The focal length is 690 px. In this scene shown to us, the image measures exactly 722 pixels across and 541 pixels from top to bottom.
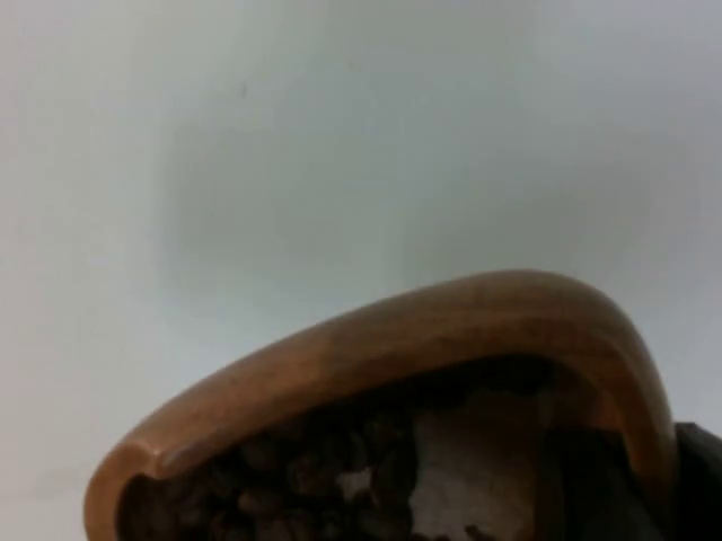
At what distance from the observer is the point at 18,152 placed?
0.199 metres

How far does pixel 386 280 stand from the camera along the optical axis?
21.2cm

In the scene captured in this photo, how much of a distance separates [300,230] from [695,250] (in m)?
0.123

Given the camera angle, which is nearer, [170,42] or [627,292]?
[170,42]

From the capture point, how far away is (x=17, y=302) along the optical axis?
20.6 cm

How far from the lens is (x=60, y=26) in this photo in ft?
0.638

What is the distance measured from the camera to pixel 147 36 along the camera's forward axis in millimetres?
197

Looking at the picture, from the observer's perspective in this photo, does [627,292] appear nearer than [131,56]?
No

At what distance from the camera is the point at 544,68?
0.205 meters

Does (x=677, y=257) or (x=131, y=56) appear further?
(x=677, y=257)

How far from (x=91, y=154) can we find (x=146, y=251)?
31mm

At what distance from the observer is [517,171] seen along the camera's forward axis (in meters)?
0.210

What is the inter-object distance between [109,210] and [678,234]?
0.173 m

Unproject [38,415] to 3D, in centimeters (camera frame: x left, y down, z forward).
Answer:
(9.8, 3.8, 21.1)

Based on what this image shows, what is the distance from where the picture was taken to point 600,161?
21.1cm

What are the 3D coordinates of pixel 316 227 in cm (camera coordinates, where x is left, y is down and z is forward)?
(1.3, -1.9, 20.8)

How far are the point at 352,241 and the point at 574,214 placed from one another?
2.72 inches

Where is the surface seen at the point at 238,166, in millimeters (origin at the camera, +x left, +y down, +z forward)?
(36, -37, 204)

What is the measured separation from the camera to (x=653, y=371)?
0.218 m

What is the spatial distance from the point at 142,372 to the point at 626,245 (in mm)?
155
